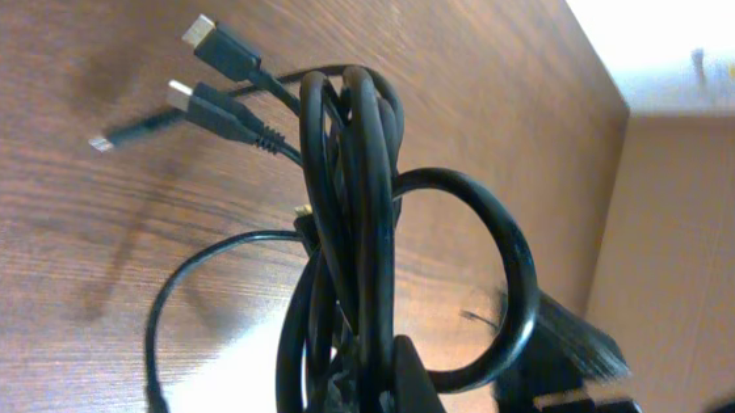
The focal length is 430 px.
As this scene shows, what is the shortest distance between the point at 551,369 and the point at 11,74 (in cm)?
29.0

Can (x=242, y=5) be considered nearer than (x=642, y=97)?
Yes

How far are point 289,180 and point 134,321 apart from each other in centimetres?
13.0

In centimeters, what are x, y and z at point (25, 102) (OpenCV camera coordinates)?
(-15.9, -4.8, 20.3)

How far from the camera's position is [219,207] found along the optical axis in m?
0.28

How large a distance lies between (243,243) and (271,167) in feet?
0.18

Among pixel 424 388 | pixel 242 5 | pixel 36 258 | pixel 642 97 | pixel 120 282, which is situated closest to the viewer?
pixel 424 388

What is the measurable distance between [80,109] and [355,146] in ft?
0.64

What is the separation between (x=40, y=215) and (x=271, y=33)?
16.8cm

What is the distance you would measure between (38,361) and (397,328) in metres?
0.28

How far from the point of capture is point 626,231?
826 mm

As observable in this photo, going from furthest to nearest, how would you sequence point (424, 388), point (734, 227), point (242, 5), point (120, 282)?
1. point (734, 227)
2. point (242, 5)
3. point (120, 282)
4. point (424, 388)

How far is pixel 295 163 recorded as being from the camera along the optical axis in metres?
0.30

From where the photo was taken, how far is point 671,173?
0.80 metres

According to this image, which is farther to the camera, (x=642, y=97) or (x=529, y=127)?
(x=642, y=97)

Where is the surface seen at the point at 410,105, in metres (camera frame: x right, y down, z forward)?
(0.039, -0.092, 0.386)

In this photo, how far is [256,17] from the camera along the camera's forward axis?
27.5cm

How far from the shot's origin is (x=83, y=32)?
0.21 meters

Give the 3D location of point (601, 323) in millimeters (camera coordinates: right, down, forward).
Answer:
(465, 232, 820)

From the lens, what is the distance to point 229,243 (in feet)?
0.93

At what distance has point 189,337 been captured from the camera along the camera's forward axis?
274 mm

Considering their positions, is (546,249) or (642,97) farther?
(642,97)

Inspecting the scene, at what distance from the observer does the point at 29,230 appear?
0.692ft
